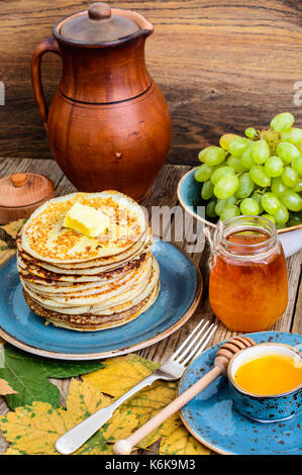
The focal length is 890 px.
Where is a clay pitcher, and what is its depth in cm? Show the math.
Location: (104, 102)
Endpoints: (90, 7), (122, 191)
Size in pixels = sqrt((122 - 90)^2 + (191 - 7)^2) = 187 px
True size ≈ 20.1 cm
Distance from the camera = focal length * true size / size in pixels = 890 * 20.1 / 187 = 95.7 cm
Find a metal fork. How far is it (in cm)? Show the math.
Location: (162, 373)
Endpoints: (57, 450), (214, 328)
Size in pixels = sqrt((214 - 57)^2 + (450 - 328)^2) = 199 px
True size ≈ 17.5 cm
Distance from the camera = focal length * true size / size in pixels = 890 * 17.5 / 199 = 78.3 cm
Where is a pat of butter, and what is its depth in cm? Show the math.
Location: (86, 220)
Endpoints: (66, 215), (108, 225)
Size in pixels = sqrt((108 - 66)^2 + (225 - 215)^2) = 43 px
True size ≈ 4.1 cm
Distance from the camera = focal length * true size / size in pixels = 890 * 4.1 / 43 = 84.9 cm
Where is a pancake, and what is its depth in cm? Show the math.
Location: (88, 265)
Endpoints: (17, 258), (159, 271)
Size in pixels = sqrt((159 - 17)^2 + (271 - 258)^2) = 143 px
True size ≈ 13.1 cm
Distance from the camera = focal length * true size / size in pixels = 890 * 13.1 / 143 = 81.5 cm
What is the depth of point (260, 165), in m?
0.896
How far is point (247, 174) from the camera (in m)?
0.904
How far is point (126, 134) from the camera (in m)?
0.959
